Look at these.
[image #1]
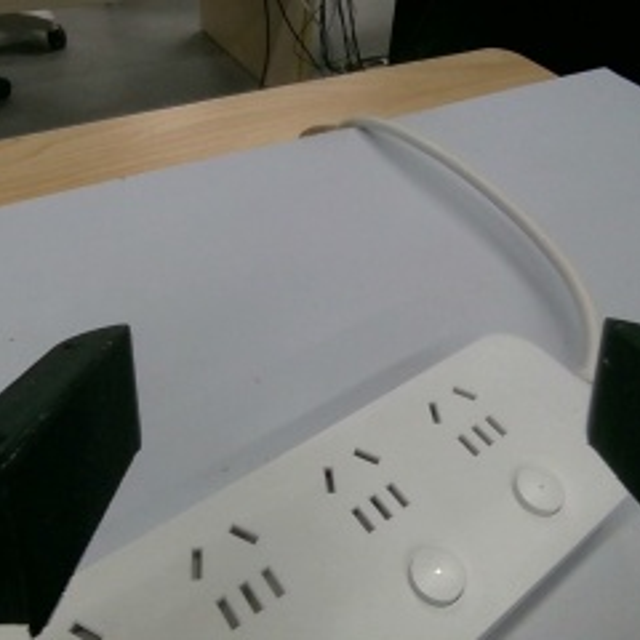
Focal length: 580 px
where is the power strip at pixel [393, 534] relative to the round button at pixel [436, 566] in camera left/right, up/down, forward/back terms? Left 1.0 cm, up 0.6 cm, forward 0.6 cm
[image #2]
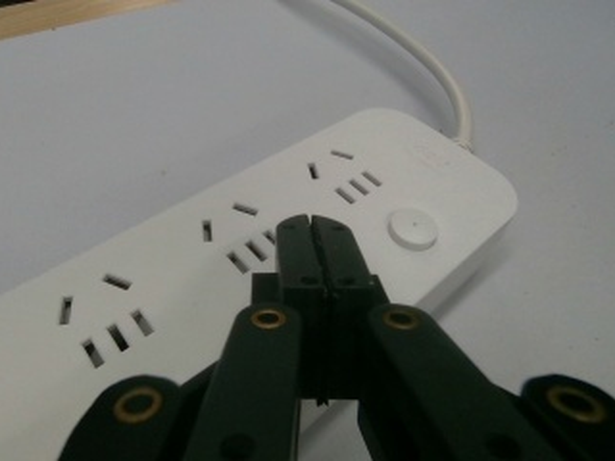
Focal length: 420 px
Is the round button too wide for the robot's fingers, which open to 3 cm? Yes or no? No
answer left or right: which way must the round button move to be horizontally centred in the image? Left
